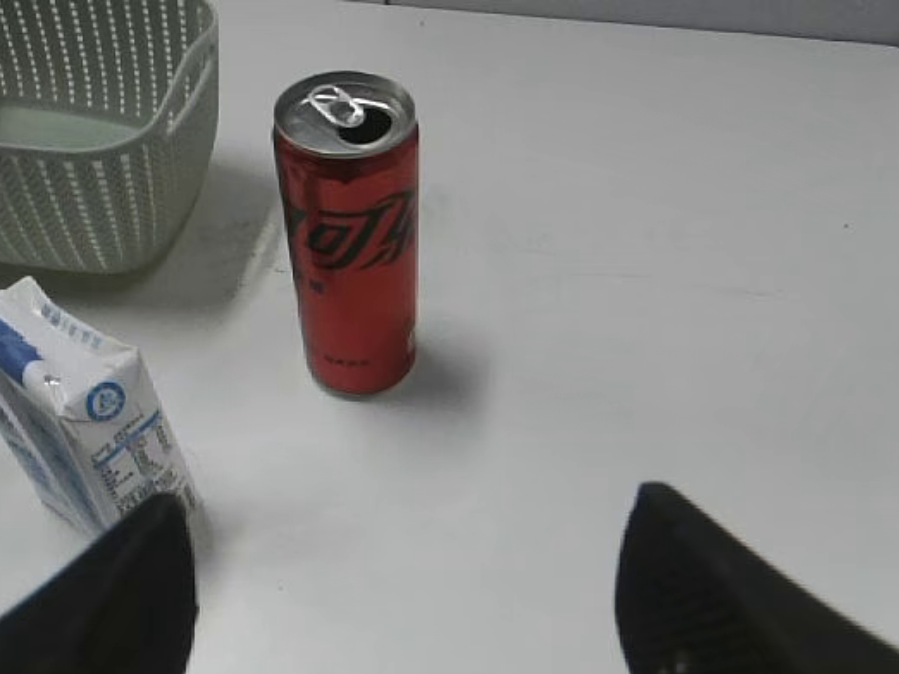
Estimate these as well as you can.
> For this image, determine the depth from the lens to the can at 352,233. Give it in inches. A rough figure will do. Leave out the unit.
13
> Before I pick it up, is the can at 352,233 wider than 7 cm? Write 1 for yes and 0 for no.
0
